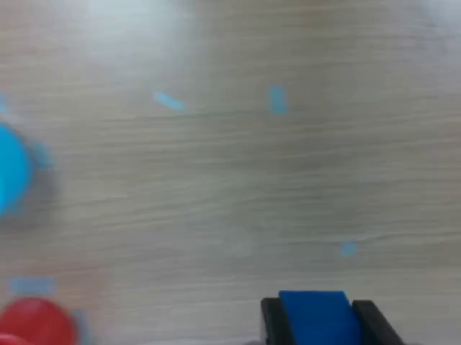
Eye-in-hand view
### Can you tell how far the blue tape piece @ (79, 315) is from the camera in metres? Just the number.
0.438

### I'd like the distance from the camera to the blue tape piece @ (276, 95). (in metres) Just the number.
0.374

